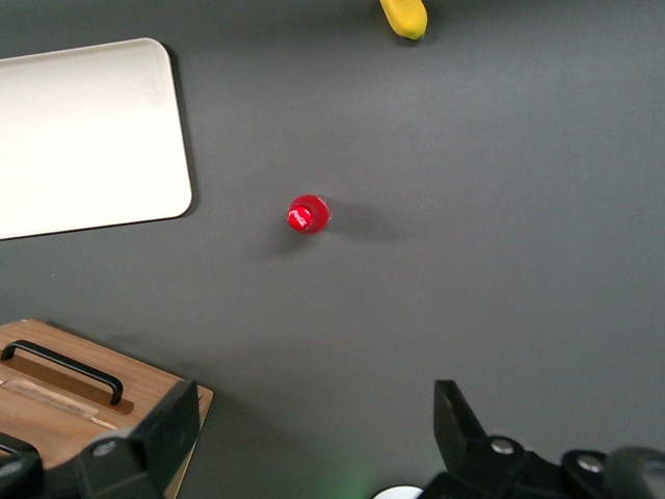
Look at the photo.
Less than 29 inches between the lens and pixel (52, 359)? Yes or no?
Yes.
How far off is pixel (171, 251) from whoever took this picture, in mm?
About 645 millimeters.
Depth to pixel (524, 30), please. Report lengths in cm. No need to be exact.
About 59 centimeters.
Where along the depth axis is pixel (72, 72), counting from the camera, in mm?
About 616 millimeters.
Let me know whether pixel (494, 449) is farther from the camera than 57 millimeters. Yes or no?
Yes.
